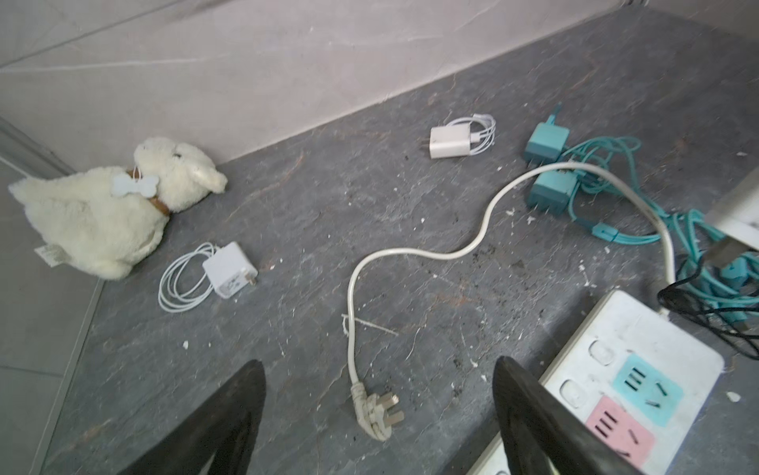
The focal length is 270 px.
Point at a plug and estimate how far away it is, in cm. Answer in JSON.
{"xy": [375, 419], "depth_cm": 22.4}
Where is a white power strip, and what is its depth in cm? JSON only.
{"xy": [633, 375], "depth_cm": 20.8}
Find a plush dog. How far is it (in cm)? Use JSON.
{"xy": [99, 213], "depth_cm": 36.1}
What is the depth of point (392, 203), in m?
0.39
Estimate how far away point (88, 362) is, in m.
0.34
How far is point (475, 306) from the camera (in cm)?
28.8
